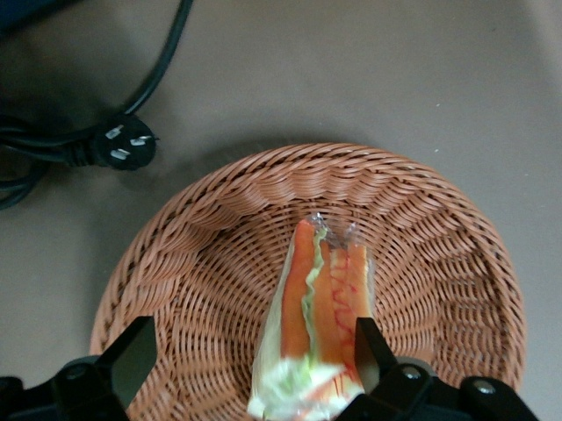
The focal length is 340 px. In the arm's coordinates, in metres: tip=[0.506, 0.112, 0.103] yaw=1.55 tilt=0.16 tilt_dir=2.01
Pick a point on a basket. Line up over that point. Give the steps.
Basket: pixel (421, 237)
Going straight down, the gripper lands at: (248, 276)
Offset right in the image ≈ 0.132 m
Offset up in the image ≈ 0.025 m
Image right, in the arm's axes = (cos(yaw), sin(yaw)) = (cos(1.55), sin(1.55)) = (0.021, 1.000)
Image up, in the arm's axes = (-sin(yaw), cos(yaw)) = (-1.000, 0.021)
Move = offset right · image right + offset up · image up = 0.132 · (0.021, 1.000) + 0.025 · (-1.000, 0.021) = (-0.022, 0.133) m
New position = tip + move = (0.506, 0.112) + (-0.022, 0.133) = (0.484, 0.245) m
Length of the move = √((-0.022)² + 0.133²) = 0.135 m
Lined up already (within 0.02 m)? 0.135 ≥ 0.02, so no
